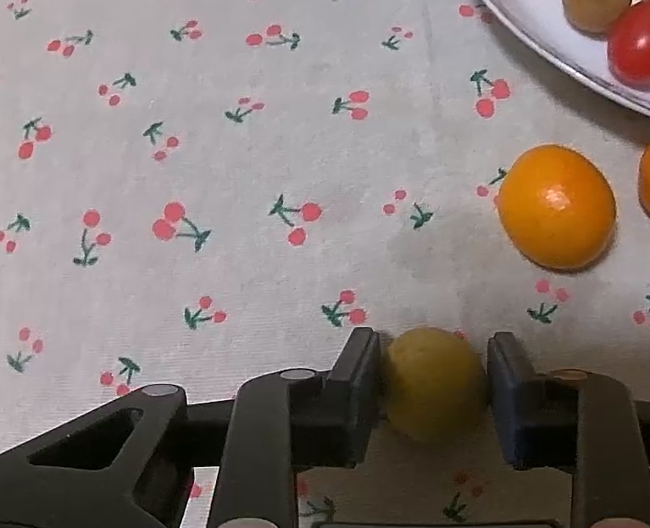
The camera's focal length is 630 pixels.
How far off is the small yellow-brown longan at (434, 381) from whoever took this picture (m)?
Approximately 0.142 m.

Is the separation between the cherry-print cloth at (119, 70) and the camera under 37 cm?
Yes.

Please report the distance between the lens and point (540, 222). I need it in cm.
Approximately 16.4 cm.

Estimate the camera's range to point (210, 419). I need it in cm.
Approximately 10.0 cm.

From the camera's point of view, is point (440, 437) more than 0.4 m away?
No.

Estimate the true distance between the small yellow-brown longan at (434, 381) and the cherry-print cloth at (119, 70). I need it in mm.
Approximately 158 mm.

